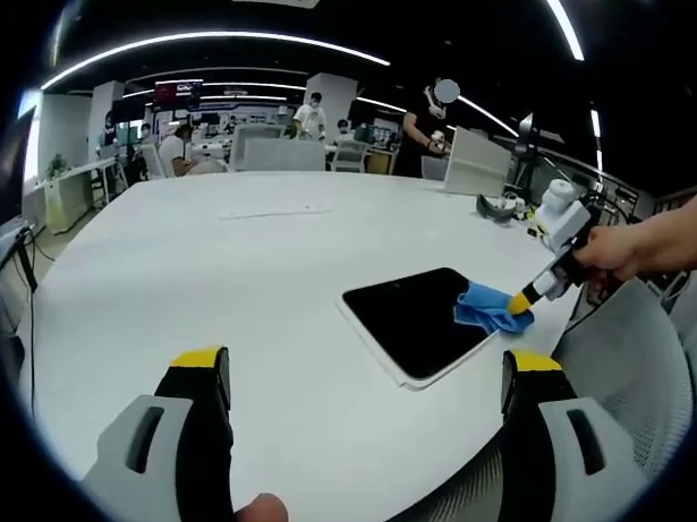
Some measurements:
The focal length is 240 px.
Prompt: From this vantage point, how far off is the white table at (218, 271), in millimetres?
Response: 354 millimetres

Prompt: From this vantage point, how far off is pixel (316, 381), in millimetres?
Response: 216 millimetres

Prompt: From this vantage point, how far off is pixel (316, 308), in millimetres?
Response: 313 millimetres

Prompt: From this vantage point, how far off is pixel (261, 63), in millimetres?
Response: 3502 millimetres

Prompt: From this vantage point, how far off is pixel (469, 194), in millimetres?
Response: 1320 millimetres

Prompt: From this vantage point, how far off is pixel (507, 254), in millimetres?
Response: 570 millimetres

